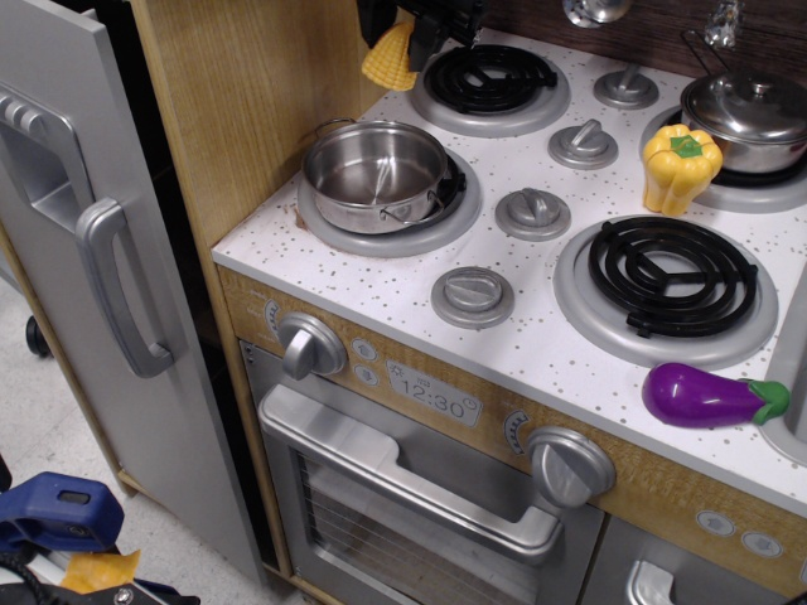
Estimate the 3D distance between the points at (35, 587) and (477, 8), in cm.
36.2
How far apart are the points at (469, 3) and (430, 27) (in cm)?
2.7
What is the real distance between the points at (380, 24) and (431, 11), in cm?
5.1
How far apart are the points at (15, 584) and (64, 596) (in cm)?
2.0
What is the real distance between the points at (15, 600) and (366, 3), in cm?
37.0
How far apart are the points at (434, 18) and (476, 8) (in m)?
0.03
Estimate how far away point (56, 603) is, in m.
0.27
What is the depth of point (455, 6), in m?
0.44
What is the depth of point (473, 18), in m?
0.44
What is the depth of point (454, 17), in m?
0.46
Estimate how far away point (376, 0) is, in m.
0.47
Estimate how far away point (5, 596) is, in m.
0.27
